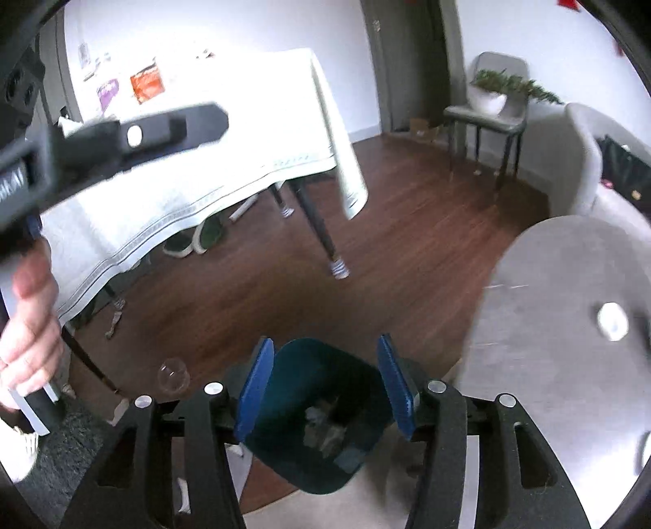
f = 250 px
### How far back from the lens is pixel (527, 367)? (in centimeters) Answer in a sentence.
I'd estimate 10.5 centimeters.

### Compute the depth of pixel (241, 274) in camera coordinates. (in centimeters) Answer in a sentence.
I'd estimate 100.9 centimeters.

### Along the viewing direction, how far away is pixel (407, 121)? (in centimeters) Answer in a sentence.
The depth is 196.2 centimeters.

